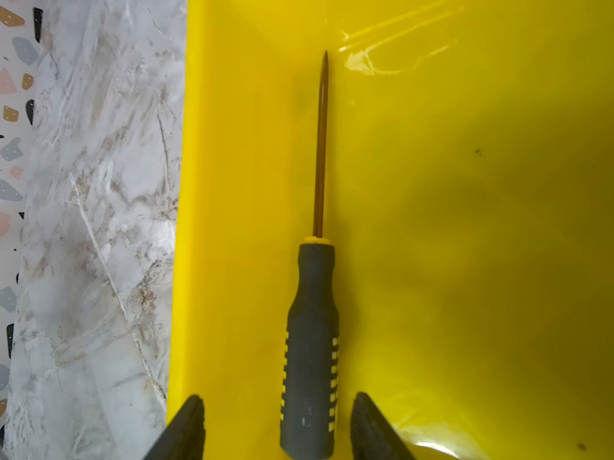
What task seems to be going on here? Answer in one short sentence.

The gripper seems to be picking up or putting down a screwdriver in a yellow tray.

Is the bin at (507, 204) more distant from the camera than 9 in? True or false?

false

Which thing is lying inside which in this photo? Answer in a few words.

A screwdriver in a yellow tray

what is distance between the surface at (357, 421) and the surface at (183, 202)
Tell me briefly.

Around 3.7 in.

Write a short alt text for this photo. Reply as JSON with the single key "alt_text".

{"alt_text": "A screwdriver with a dark grey handle lying in a yellow tray on a marbled surface, with two dark gripper fingers at the bottom edge."}

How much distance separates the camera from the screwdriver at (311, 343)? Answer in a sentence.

The camera is 5.1 in from the screwdriver at (311, 343).

